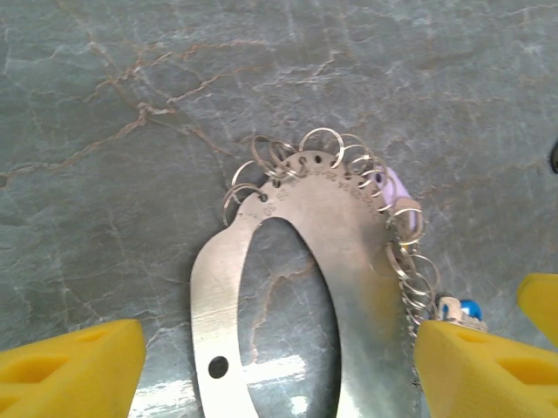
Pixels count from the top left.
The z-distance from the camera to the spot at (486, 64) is 25.1 cm.
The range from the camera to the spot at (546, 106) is 28.6 cm.
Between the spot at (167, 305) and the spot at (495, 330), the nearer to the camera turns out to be the spot at (167, 305).
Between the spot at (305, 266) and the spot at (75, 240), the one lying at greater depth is the spot at (305, 266).
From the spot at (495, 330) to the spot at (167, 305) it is 22.7 cm.
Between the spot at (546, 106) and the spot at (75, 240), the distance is 35.6 cm.
